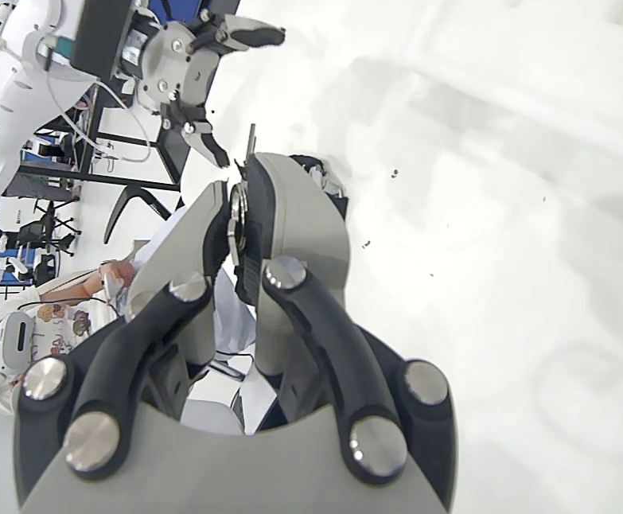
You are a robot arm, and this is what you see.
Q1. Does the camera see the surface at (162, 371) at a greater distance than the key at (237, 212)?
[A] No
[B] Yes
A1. [A] No

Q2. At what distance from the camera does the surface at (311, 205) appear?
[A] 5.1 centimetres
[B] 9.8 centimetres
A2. [B] 9.8 centimetres

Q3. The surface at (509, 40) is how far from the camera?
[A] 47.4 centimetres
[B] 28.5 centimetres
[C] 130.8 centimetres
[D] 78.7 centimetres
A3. [B] 28.5 centimetres

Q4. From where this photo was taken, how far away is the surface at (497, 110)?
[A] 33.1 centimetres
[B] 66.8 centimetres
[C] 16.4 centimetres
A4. [A] 33.1 centimetres

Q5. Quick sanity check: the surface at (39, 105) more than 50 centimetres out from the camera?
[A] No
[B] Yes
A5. [A] No

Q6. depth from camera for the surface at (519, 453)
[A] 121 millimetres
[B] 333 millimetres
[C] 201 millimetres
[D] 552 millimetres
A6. [B] 333 millimetres

